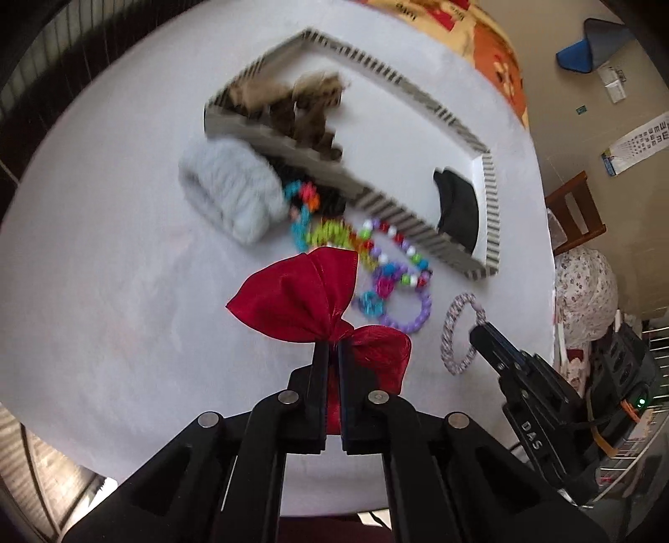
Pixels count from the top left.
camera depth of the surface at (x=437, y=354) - 10 inches
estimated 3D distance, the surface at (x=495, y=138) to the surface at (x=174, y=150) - 22 inches
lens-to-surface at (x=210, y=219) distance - 7 inches
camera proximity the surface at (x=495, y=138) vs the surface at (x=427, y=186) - the surface at (x=427, y=186)
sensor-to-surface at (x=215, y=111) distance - 6 inches
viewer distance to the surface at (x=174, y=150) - 7 inches
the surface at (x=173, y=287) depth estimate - 6 inches
